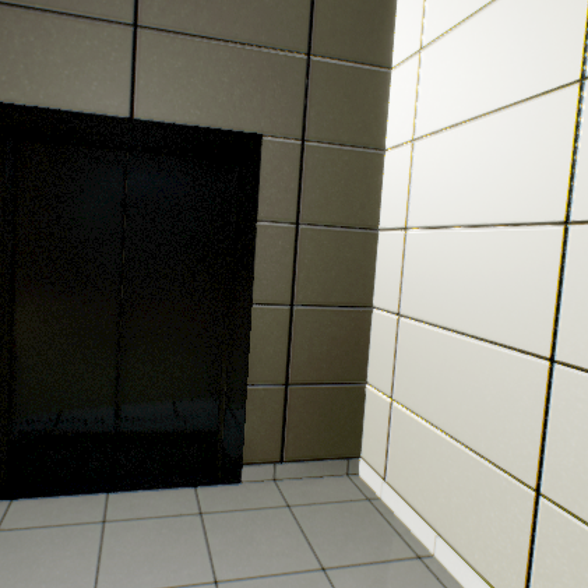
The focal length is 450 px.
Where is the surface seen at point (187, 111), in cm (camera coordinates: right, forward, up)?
(-61, 244, 104)

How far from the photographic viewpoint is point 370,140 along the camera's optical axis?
2.83 meters

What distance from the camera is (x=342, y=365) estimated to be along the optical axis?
295 centimetres

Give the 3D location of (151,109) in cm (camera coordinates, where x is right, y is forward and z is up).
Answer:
(-79, 237, 102)

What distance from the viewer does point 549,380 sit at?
1.76 meters

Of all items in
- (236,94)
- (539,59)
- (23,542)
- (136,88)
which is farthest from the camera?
(236,94)

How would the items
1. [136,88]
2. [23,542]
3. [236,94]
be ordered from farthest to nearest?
[236,94] → [136,88] → [23,542]

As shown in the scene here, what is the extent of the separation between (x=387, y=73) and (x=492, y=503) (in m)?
2.41

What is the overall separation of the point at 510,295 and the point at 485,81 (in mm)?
974

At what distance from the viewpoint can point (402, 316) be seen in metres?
2.65

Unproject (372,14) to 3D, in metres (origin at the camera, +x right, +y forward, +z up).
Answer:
(0.47, 2.73, 1.71)

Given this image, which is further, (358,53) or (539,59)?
(358,53)

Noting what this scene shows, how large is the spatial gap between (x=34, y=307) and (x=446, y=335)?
87.1 inches

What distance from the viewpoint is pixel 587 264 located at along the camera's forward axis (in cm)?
163

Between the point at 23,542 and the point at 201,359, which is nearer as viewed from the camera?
the point at 23,542

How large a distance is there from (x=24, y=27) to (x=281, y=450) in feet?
9.17

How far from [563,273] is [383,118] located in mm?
1579

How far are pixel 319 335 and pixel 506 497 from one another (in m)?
1.29

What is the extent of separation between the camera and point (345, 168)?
9.17 feet

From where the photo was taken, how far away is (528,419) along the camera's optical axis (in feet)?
6.06

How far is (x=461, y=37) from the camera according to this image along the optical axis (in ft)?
7.31

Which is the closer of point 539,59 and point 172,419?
point 539,59

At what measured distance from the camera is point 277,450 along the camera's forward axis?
9.41 ft
